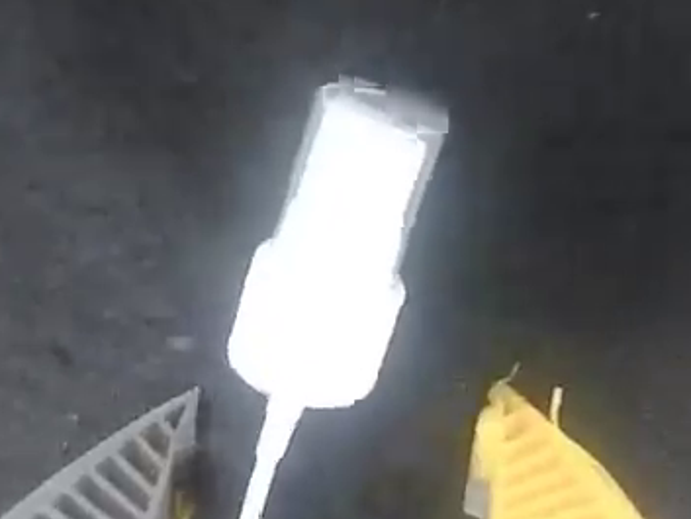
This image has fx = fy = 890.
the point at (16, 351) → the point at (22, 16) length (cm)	5.8
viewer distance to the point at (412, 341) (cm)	15.4
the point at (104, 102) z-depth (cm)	13.1
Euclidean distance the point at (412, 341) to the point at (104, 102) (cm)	6.4
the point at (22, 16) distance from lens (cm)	12.4
